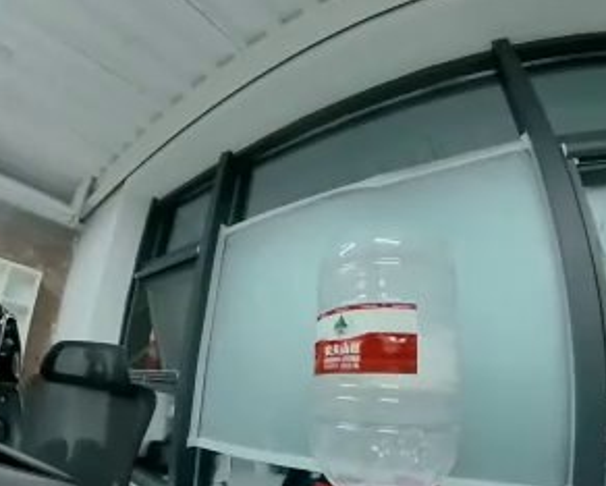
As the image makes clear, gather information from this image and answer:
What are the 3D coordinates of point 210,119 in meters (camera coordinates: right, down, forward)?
(-0.541, -0.760, 1.916)

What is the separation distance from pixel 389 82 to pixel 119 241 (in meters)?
2.079

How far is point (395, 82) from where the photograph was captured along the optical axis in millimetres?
1557

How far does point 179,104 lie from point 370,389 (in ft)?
7.457

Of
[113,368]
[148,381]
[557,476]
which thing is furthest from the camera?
[148,381]

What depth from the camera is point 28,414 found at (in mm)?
764

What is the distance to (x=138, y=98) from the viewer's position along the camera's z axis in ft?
6.756

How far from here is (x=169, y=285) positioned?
206.3 cm

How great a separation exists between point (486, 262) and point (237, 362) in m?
1.130

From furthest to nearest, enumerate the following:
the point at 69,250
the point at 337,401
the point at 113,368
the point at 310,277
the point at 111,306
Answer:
the point at 69,250, the point at 111,306, the point at 310,277, the point at 113,368, the point at 337,401

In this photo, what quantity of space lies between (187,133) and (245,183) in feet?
1.616

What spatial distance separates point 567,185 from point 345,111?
1.164 m

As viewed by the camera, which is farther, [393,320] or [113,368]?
[113,368]

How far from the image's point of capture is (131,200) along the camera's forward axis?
2457mm

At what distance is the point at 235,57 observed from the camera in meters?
1.857

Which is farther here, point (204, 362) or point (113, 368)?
point (204, 362)

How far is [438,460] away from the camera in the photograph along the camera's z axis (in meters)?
0.323

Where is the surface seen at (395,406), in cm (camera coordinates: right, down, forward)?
(12.0, 20.0, 34.9)

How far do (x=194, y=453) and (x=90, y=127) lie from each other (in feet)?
8.026

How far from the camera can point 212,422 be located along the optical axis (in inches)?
51.71

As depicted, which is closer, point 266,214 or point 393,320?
point 393,320

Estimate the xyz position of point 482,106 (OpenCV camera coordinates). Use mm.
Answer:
(794, -659, 1364)

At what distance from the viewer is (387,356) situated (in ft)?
1.223
